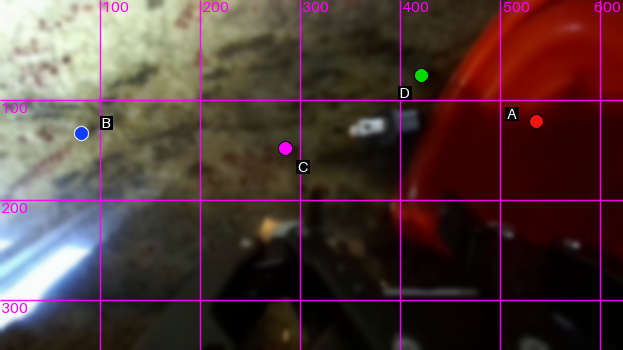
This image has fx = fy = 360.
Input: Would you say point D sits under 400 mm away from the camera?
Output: Yes
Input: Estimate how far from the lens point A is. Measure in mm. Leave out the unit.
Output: 184
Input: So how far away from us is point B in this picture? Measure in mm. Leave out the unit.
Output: 210
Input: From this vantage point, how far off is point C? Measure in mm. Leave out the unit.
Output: 209
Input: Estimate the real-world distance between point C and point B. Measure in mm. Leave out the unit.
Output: 120
